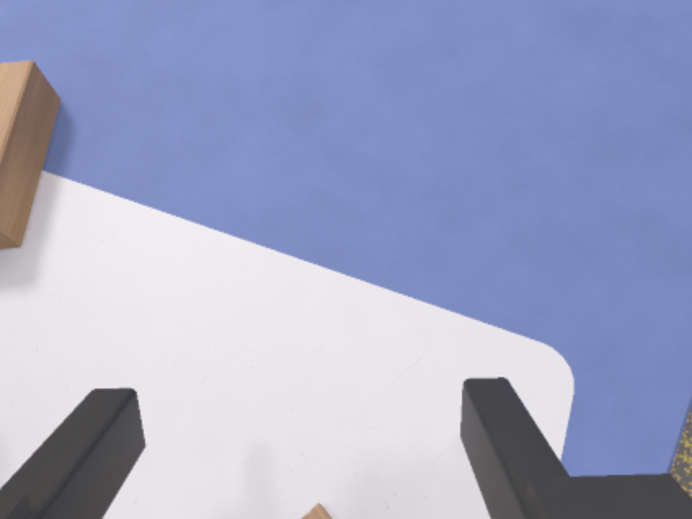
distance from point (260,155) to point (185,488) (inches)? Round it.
About 7 inches, straight-line.
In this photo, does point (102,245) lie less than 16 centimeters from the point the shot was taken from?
no
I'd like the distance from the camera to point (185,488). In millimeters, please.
Maybe 185 millimeters.
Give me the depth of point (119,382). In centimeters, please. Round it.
21 centimeters or so.
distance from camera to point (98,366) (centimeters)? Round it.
About 21 centimeters.
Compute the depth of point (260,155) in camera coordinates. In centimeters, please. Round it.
27 centimeters from the camera.
